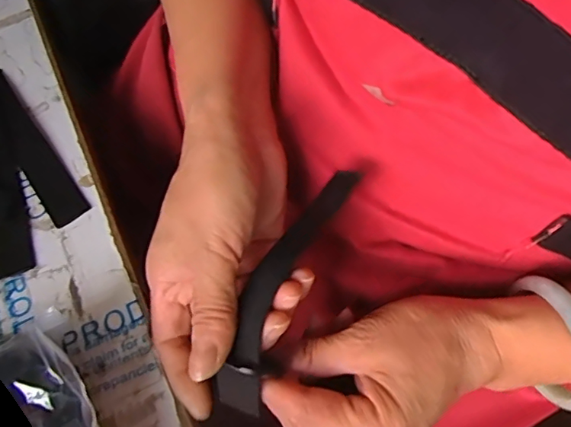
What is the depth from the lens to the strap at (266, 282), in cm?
25.4
